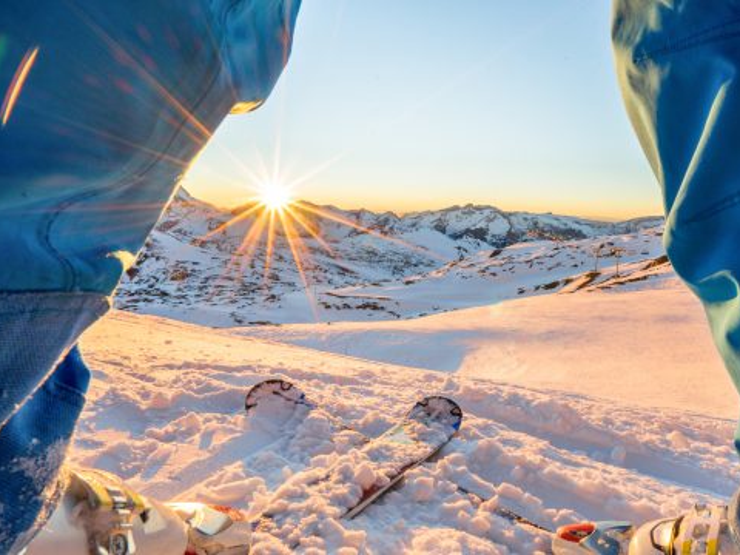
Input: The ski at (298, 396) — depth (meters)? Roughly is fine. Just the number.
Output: 1.12
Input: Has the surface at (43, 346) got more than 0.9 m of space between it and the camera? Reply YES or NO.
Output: NO.
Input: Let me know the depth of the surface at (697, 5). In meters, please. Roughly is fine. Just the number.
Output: 0.54
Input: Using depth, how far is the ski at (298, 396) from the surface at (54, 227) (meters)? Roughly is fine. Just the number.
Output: 0.67
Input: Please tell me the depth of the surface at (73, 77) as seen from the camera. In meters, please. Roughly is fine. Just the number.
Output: 0.49
